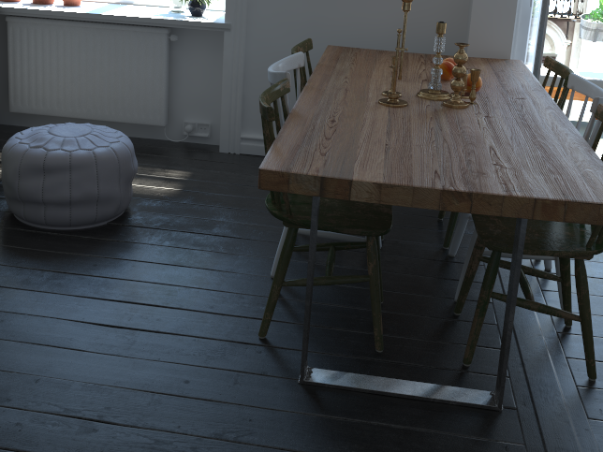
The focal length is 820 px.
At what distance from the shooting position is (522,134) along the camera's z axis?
2.86m

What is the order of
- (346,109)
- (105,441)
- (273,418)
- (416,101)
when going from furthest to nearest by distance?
1. (416,101)
2. (346,109)
3. (273,418)
4. (105,441)

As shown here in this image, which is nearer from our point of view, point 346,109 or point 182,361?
point 182,361

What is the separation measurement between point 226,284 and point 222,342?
43 centimetres

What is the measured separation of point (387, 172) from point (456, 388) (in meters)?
0.75

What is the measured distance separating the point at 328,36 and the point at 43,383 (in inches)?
106

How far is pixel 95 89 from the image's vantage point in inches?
191

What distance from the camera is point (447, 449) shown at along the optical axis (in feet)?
7.92

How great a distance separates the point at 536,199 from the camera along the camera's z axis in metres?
2.25

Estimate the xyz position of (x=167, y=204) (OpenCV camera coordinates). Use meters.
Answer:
(-0.65, -0.10, 4.00)

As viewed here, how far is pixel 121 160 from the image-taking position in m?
3.65

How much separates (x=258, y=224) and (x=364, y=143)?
51.3 inches

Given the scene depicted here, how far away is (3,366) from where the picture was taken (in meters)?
2.62

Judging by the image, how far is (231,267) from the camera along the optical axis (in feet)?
11.2

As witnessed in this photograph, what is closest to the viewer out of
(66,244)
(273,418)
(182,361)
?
(273,418)

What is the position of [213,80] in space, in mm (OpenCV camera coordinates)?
(-520, -865, 4830)

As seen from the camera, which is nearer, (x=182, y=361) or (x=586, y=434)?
(x=586, y=434)

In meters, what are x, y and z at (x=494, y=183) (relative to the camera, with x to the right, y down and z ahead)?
(0.54, -0.12, 2.34)

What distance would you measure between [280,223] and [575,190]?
1.77 metres

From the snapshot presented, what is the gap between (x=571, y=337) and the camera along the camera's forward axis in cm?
306

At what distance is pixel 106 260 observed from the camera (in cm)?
338

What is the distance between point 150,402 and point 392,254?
1.47 metres

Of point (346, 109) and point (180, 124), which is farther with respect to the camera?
point (180, 124)
